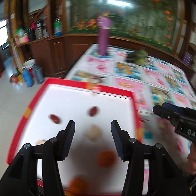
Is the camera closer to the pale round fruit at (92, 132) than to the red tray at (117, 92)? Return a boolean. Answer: true
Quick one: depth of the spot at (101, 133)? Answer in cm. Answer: 18.9 centimeters
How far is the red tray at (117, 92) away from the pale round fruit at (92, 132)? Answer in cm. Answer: 14.4 centimeters
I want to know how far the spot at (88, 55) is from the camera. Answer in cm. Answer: 45.3 centimeters
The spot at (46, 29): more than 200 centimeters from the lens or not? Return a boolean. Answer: false
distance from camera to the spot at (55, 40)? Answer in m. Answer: 1.058 meters
